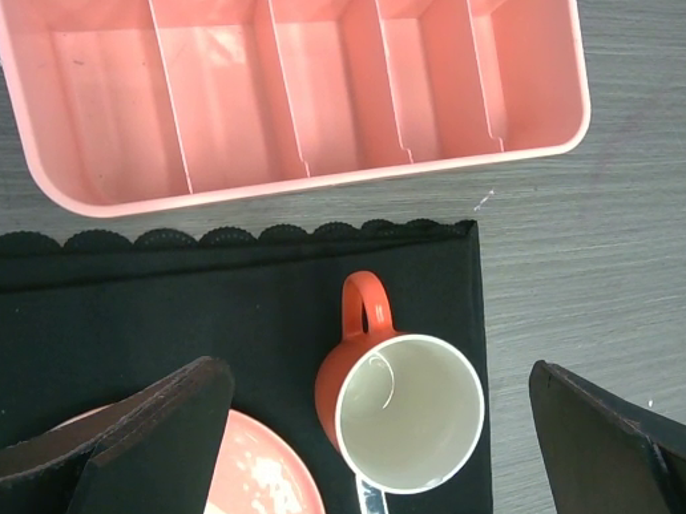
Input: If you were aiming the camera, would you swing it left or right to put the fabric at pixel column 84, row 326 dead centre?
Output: Left
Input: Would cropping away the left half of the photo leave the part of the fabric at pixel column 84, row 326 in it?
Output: No
